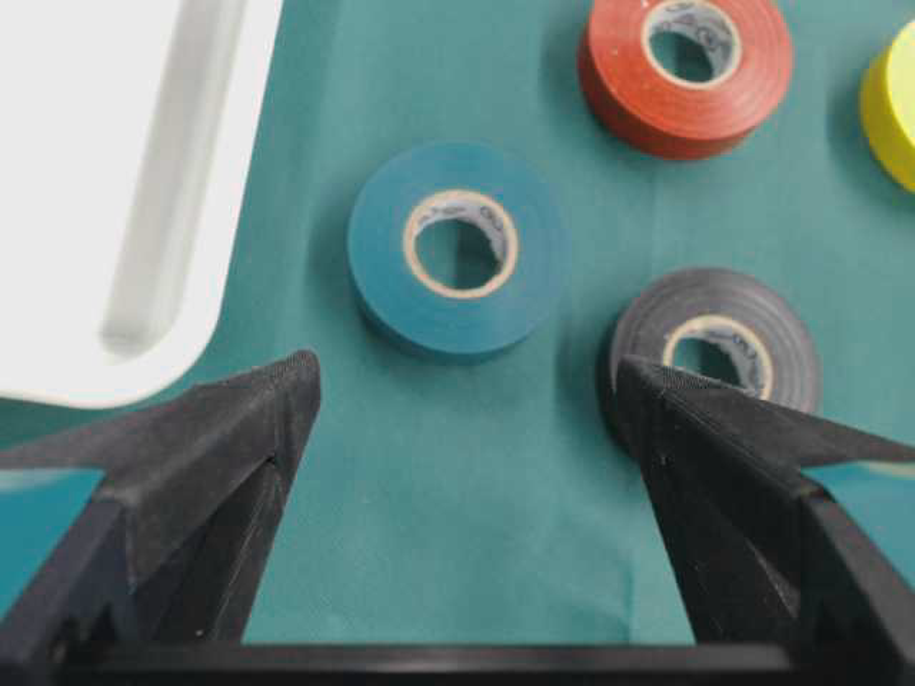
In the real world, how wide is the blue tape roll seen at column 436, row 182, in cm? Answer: Maybe 6.9 cm.
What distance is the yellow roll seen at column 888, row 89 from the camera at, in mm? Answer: Depth: 330 mm.
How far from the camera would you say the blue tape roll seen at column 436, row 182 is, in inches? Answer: Around 11.6 in.
